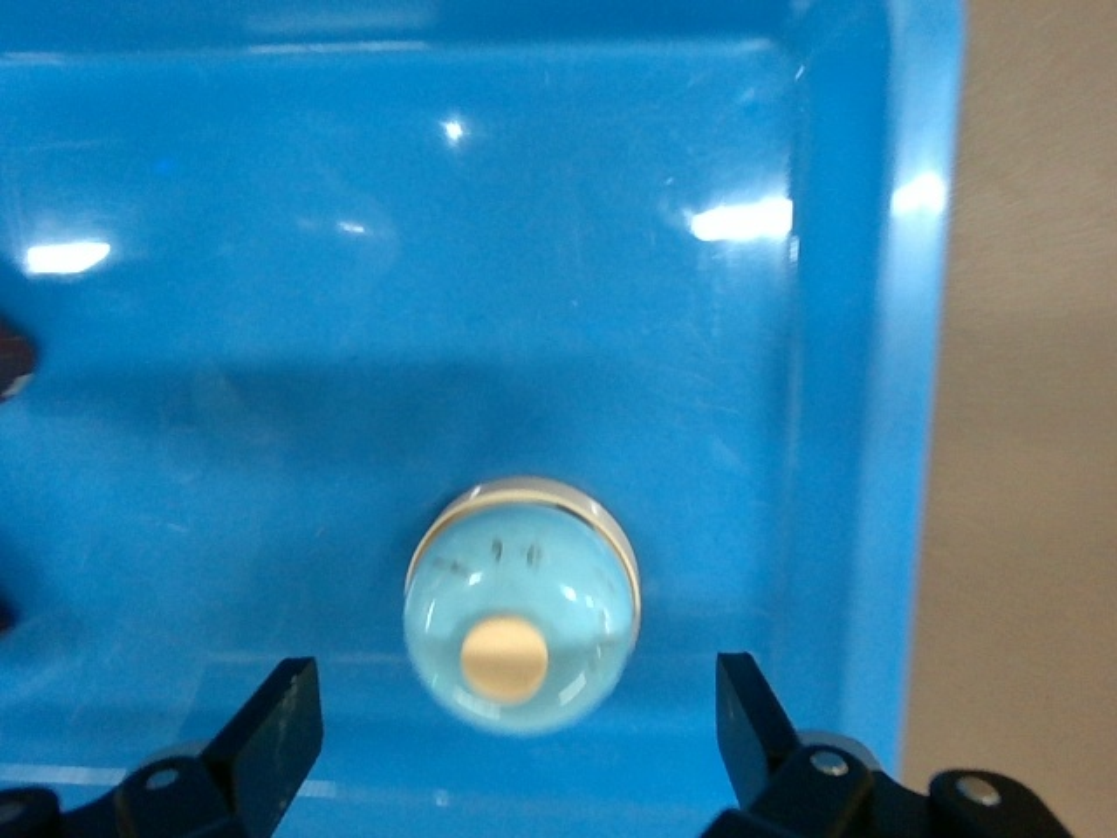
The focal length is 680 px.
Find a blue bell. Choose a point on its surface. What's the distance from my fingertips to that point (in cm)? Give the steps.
Where the fingertips would meet: at (518, 667), depth ≈ 16.4 cm
Blue bell: at (520, 603), depth ≈ 15.5 cm
Forward = object depth − fingertip depth = 15.5 − 16.4 = -0.9 cm
Right of the fingertips ≈ 0.1 cm
Down from the fingertips ≈ -1.8 cm
Straight-line distance = √(forward² + right² + down²) = √((-0.9)² + 0.1² + (-1.8)²) = 2.0 cm
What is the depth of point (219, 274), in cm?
18.8
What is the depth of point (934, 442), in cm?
18.4
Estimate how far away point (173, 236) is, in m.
0.187
